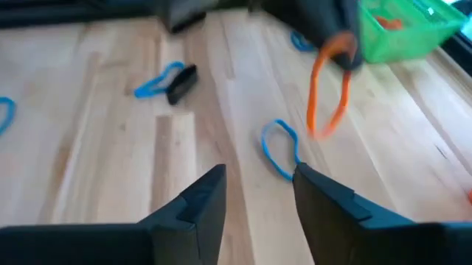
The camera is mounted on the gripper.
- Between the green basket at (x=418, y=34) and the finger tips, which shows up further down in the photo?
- In the photo, the finger tips appear further down.
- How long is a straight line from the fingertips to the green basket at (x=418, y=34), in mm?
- Estimated at 308 millimetres.
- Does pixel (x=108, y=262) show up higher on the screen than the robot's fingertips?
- No.
